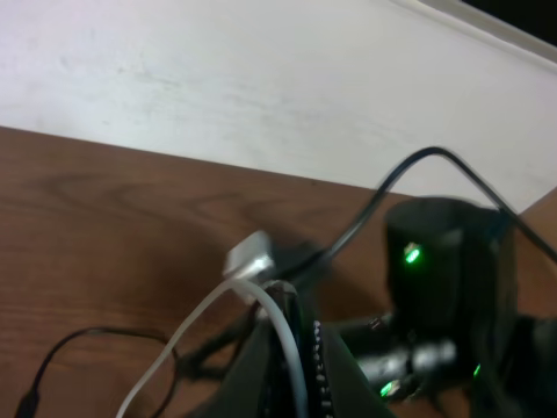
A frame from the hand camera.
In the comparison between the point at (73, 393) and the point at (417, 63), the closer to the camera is the point at (73, 393).
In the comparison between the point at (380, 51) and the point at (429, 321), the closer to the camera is the point at (429, 321).
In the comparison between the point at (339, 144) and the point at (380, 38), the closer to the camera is the point at (380, 38).
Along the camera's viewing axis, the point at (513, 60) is 61.0 centimeters out.
